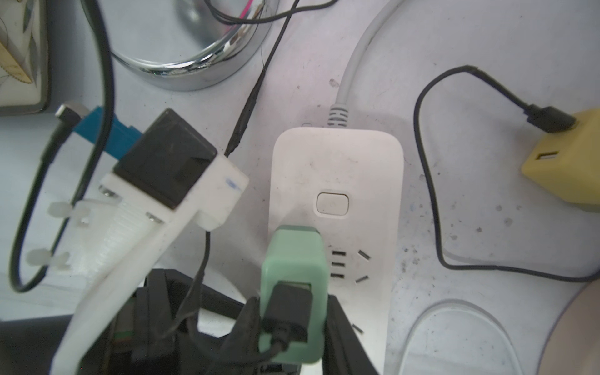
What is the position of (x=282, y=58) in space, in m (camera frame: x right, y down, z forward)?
(-0.009, -0.090, 0.156)

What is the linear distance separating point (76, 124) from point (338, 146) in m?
0.11

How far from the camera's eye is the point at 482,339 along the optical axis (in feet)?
0.48

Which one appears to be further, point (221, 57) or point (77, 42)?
point (77, 42)

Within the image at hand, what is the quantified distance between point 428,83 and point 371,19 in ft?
0.19

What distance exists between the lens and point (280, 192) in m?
0.11

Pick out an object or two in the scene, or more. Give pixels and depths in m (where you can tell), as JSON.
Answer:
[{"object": "pale green adapter", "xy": [293, 269], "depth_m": 0.076}, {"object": "black cable", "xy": [289, 305]}, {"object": "yellow adapter", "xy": [565, 162]}]

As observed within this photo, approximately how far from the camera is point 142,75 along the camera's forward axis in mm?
162

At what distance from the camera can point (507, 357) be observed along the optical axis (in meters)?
0.14

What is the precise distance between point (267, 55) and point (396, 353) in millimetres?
226

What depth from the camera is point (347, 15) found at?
0.15 metres

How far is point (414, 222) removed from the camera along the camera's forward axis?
5.86 inches

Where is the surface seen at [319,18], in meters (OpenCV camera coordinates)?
(0.018, -0.115, 0.153)

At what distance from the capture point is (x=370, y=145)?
10.8cm

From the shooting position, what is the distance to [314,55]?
153 millimetres

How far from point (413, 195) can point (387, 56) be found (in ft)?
0.31

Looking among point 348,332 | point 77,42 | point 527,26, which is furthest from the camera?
point 77,42
